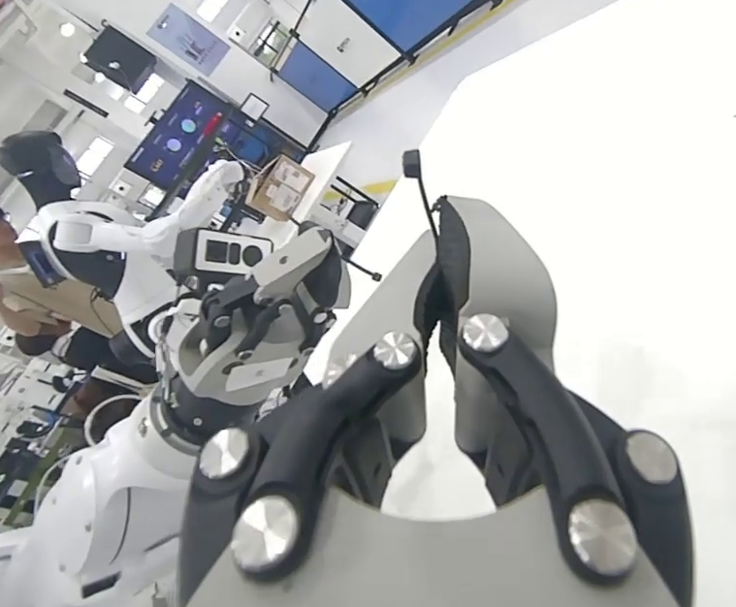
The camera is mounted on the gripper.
[request] Could you check if the spot at x=478, y=375 is closer to the camera than 5 centimeters? (yes/no)
[reply] No
[request] i need the depth for the spot at x=464, y=216
Answer in a sentence.
[reply] In this image, the depth of the spot at x=464, y=216 is roughly 10.8 centimeters.
[request] Estimate depth: the spot at x=53, y=598. Answer in a sentence.
[reply] Judging by eye, the spot at x=53, y=598 is 38.7 centimeters from the camera.
[request] So how far away from us is the spot at x=621, y=12 in this picture? Answer in a sentence.
[reply] From the viewpoint of this photo, the spot at x=621, y=12 is 40.5 centimeters away.
[request] Would you say the spot at x=506, y=163 is behind the spot at x=636, y=155, depth-wise, from the camera's view? (yes/no)
[reply] Yes
